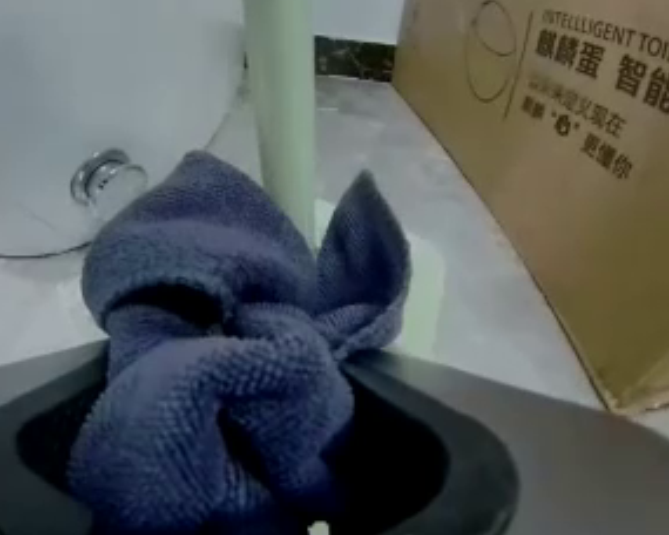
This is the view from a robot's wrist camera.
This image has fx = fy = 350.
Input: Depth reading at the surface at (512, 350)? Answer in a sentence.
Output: From the look of it, the surface at (512, 350) is 26.5cm from the camera.
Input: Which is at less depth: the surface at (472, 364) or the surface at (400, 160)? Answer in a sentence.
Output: For the surface at (472, 364) versus the surface at (400, 160), closer to the camera is the surface at (472, 364).
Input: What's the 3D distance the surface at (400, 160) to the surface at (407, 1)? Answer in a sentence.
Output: In the real scene, the surface at (400, 160) and the surface at (407, 1) are separated by 45.0cm, point to point.
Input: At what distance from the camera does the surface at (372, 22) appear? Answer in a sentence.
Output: The distance from the camera to the surface at (372, 22) is 69.4cm.
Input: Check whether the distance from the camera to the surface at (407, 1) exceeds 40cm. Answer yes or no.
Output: Yes.
